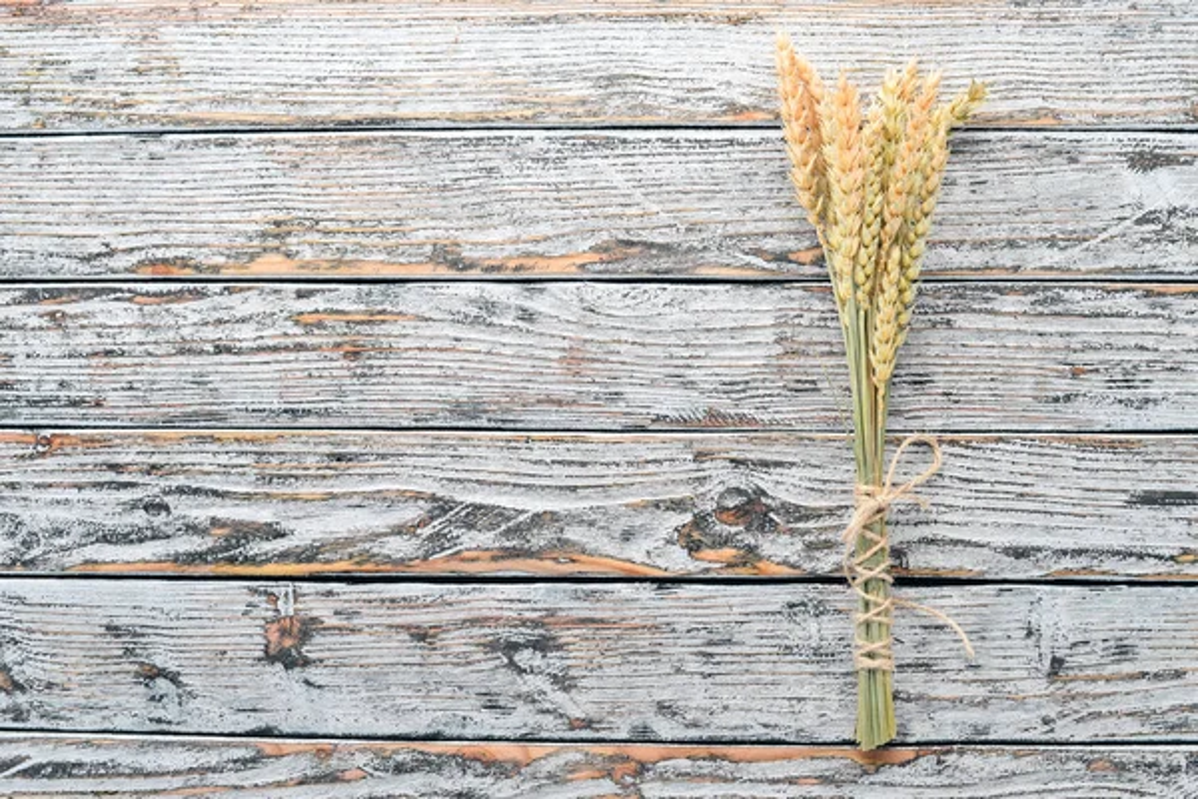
Distance of the wheat ear at (899, 234) from the lens? Roughly is fine.
=> 65 centimeters.
Let me know the depth of the bundle of wheat. Roughly is fine.
=> 65 centimeters.
distance from camera to the twine bow? Roughly is fine.
=> 66 centimeters.
